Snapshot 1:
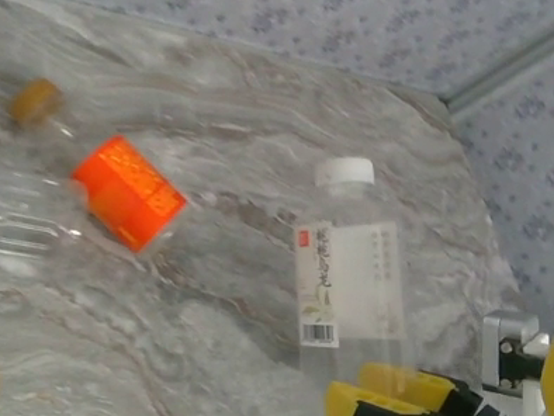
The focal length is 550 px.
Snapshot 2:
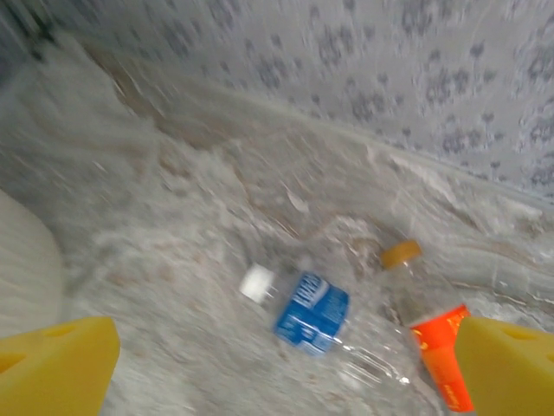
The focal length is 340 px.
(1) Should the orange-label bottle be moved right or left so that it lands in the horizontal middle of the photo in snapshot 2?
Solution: Left.
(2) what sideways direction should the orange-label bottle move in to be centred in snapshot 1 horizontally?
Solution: Right.
